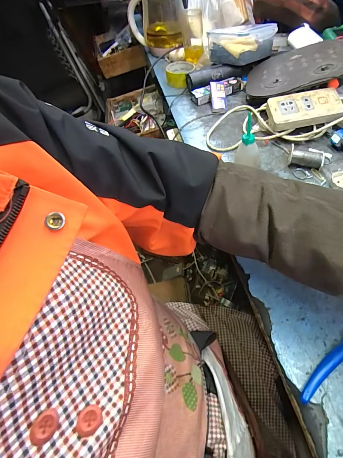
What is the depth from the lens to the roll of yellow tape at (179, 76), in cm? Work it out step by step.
Edge pixels: (165, 68), (194, 68)
Physical size across the view ~ 8.4 cm
Apparent size = 194 - 165 = 29 px
Focal length ~ 280 px
Distance from the camera = focal length * physical size / apparent size = 280 * 8.4 / 29 = 81.1 cm
